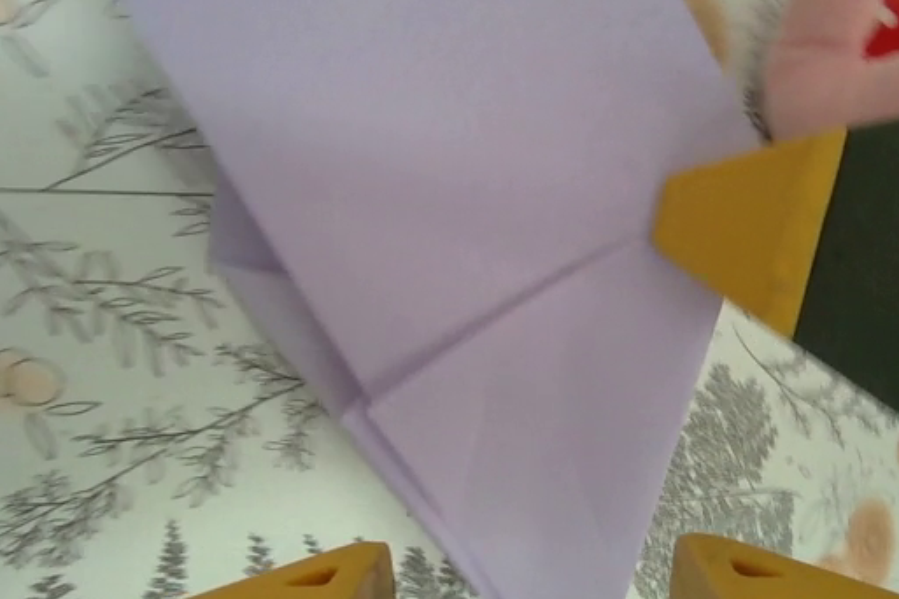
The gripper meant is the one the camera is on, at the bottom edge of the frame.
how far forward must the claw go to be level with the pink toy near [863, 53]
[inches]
8 inches

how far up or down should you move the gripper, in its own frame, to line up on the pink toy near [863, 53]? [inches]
2 inches up

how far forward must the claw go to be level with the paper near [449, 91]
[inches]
3 inches

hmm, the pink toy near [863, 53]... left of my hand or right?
Right

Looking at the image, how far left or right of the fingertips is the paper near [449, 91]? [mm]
16 millimetres left

